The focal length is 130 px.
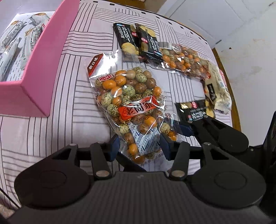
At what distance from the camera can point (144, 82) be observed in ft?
0.590

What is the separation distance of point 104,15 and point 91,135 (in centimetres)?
30.4

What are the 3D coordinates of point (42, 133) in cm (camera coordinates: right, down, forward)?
(-14.3, 3.9, 14.7)

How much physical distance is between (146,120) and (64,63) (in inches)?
6.82

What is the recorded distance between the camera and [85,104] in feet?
0.622

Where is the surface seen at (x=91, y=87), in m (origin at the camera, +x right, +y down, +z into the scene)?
(-0.079, -0.032, 0.202)

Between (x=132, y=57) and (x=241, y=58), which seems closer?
(x=132, y=57)

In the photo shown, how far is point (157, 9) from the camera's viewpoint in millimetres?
1006

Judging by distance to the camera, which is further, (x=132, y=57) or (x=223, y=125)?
(x=132, y=57)

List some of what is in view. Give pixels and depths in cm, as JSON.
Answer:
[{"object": "white-wrapped snack", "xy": [219, 86], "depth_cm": 29.9}, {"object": "black cracker pack", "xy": [195, 110], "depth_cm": 27.7}, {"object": "pink box", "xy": [39, 68], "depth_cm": 9.8}]

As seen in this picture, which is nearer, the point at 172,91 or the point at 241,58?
the point at 172,91

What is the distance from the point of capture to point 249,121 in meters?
1.068

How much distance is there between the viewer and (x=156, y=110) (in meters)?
0.173

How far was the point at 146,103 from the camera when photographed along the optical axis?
169 mm

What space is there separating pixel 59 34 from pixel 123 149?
0.617ft

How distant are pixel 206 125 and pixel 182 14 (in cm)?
135.0

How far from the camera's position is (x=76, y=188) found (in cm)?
4.6

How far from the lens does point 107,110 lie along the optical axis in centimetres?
16.9
